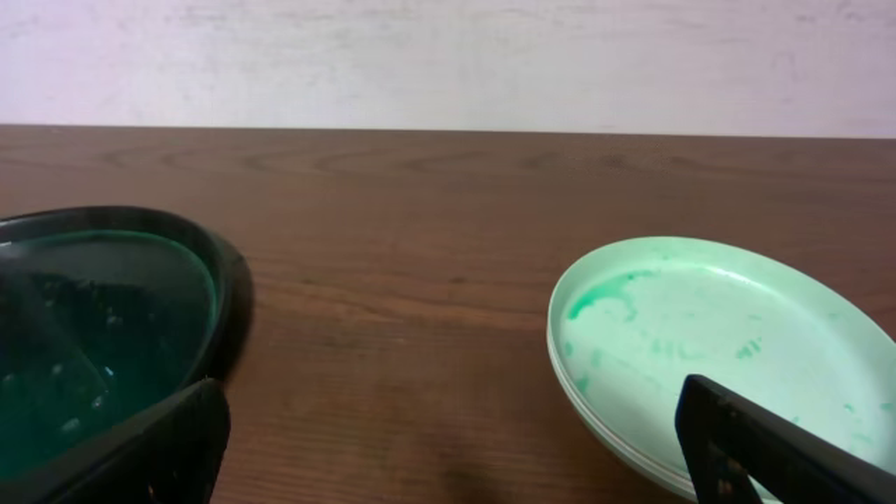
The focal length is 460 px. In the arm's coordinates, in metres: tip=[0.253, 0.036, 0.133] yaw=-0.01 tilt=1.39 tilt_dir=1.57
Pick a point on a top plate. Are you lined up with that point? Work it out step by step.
Top plate: at (676, 307)
Going straight down, the gripper lands: below the image
Offset right in the image ~ 0.146 m
Offset up in the image ~ 0.166 m
Image right, in the arm's axes = (cos(yaw), sin(yaw)) = (cos(-0.01), sin(-0.01)) = (1.000, -0.010)
Image up, in the arm's axes = (-sin(yaw), cos(yaw)) = (0.010, 1.000)
Move = offset right * image right + offset up * image up = 0.146 * (1.000, -0.010) + 0.166 * (0.010, 1.000) = (0.148, 0.165) m
Goal = tip + move = (0.253, 0.036) + (0.148, 0.165) = (0.401, 0.201) m
Length of the move = sqrt(0.148**2 + 0.165**2) = 0.222 m
Lined up (within 0.02 m)? 0.222 >= 0.02, so no
